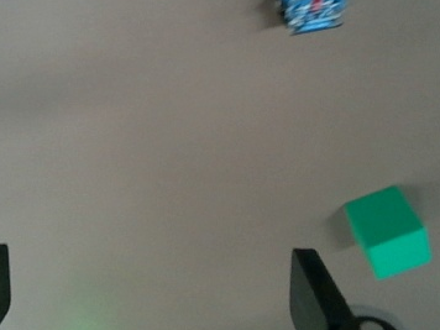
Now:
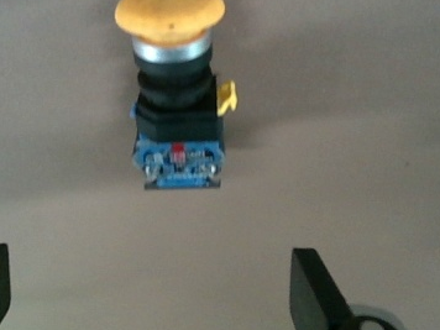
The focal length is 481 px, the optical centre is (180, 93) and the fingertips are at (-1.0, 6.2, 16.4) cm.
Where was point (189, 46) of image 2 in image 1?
out of view
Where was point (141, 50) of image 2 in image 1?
out of view
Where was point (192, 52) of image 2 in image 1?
out of view
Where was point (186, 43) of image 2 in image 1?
out of view
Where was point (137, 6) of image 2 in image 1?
out of view
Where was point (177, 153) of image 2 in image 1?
[317, 3]
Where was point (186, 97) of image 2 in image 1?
out of view
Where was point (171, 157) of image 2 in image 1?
[312, 7]
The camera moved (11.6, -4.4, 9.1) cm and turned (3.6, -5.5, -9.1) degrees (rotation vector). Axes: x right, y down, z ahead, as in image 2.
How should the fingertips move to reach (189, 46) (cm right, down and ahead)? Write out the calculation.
Match in image 1: out of view, so can't triangulate
Estimated depth ≈ 16.4 cm
Right of the camera = (x - centre x) * depth / focal length = (189 - 180) * 16.4 / 481 = 0.3 cm
Down from the camera = (y - centre y) * depth / focal length = (46 - 93) * 16.4 / 481 = -1.6 cm
Offset = (right, down, depth) - fingertips = (0.3, -1.6, 16.4) - (-1.0, 6.2, 16.4) = (1.3, -7.8, 0.0) cm
If I closed now, would that point be between the fingertips? no
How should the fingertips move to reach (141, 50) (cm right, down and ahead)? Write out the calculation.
Match in image 1: out of view, so can't triangulate
Estimated depth ≈ 16.9 cm
Right of the camera = (x - centre x) * depth / focal length = (141 - 180) * 16.9 / 481 = -1.4 cm
Down from the camera = (y - centre y) * depth / focal length = (50 - 93) * 16.9 / 481 = -1.5 cm
Offset = (right, down, depth) - fingertips = (-1.4, -1.5, 16.9) - (-1.0, 6.2, 16.4) = (-0.4, -7.7, 0.5) cm
If I closed now, would that point be between the fingertips? no
